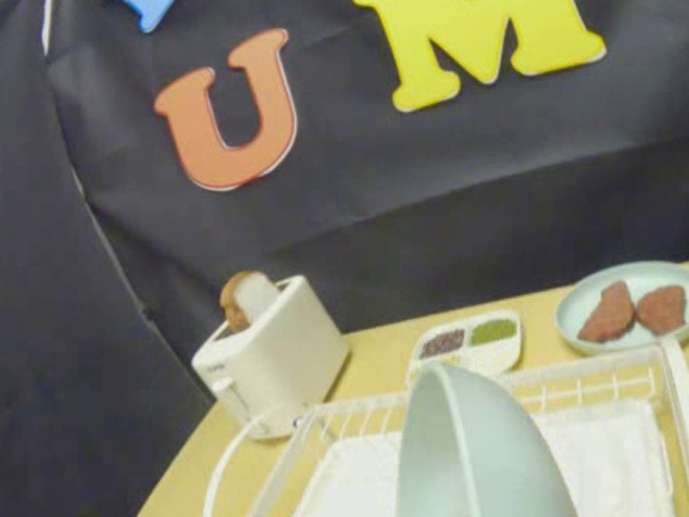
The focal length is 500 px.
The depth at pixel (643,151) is 0.66 metres.
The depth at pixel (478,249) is 0.83 metres.
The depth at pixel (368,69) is 0.78 metres.
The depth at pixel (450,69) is 0.73 metres.
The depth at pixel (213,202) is 0.99 metres.
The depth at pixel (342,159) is 0.86 metres.
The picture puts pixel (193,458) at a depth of 0.76 metres.
